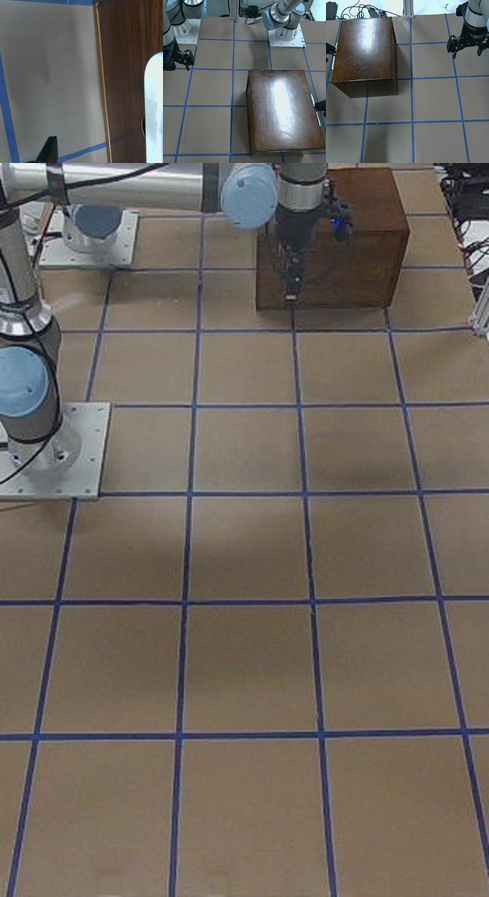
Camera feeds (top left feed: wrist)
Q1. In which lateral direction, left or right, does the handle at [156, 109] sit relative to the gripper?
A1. My answer: right.

